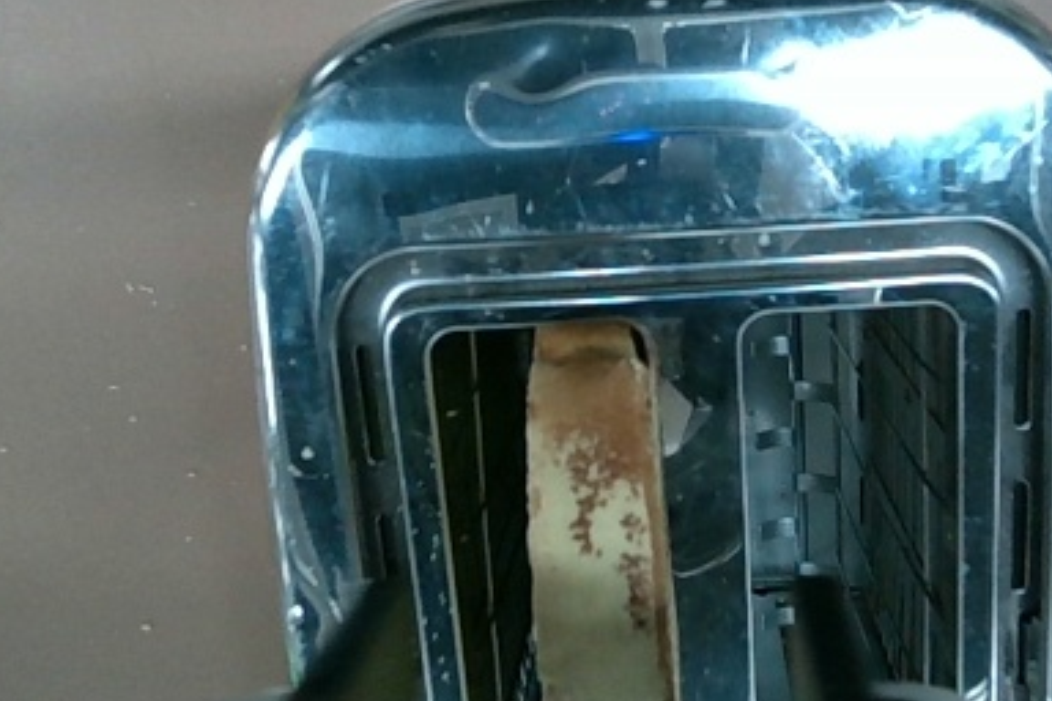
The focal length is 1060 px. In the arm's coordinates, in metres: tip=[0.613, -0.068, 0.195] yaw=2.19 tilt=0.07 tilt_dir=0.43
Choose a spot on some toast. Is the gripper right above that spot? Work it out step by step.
Toast: at (598, 590)
Going straight down, the gripper lands at: (599, 625)
Error right in the picture ~ 0.001 m
Error up in the picture ~ 0.014 m
Picture right, in the arm's axes = (cos(yaw), sin(yaw)) = (cos(2.19), sin(2.19)) = (-0.580, 0.814)
Picture up, in the arm's axes = (-sin(yaw), cos(yaw)) = (-0.814, -0.580)
Move = error right * picture right + error up * picture up = 0.001 * (-0.580, 0.814) + 0.014 * (-0.814, -0.580) = (-0.012, -0.007) m
Target = tip + move = (0.613, -0.068) + (-0.012, -0.007) = (0.601, -0.075) m
Length of the move = sqrt((-0.012)**2 + (-0.007)**2) = 0.014 m
Lined up (within 0.02 m)? 0.014 < 0.02, so yes
